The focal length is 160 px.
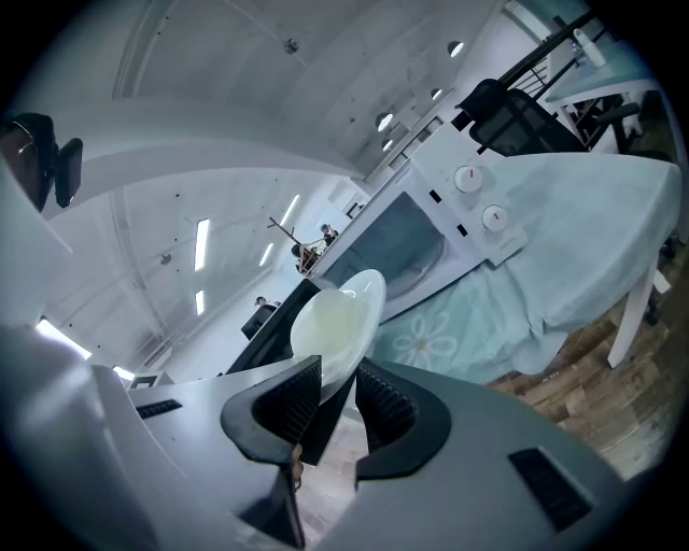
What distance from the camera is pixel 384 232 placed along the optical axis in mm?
302

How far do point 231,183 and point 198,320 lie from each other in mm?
3933

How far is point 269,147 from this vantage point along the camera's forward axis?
4.434 feet

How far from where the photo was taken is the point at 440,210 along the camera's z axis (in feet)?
0.796

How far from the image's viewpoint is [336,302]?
13.0cm

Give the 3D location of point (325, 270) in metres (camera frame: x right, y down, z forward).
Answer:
(-0.041, -0.012, 0.390)

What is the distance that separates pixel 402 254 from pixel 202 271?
15.252 feet

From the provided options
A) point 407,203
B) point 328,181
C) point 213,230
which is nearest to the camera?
point 407,203

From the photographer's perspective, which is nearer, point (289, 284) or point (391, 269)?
point (391, 269)

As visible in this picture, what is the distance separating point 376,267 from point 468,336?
221mm

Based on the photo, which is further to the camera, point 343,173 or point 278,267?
point 278,267

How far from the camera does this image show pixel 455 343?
0.721ft

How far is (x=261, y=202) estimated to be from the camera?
3.758m

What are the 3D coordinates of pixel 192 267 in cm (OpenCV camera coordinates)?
(-339.6, -18.8, 289.3)

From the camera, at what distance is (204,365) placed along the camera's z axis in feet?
10.449

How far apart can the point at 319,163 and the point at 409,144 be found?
449.1cm

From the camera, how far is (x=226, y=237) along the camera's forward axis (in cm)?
344.3

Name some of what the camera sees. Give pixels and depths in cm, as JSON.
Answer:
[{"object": "plate", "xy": [336, 321], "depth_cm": 12.5}, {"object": "microwave", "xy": [416, 241], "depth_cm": 29.3}]
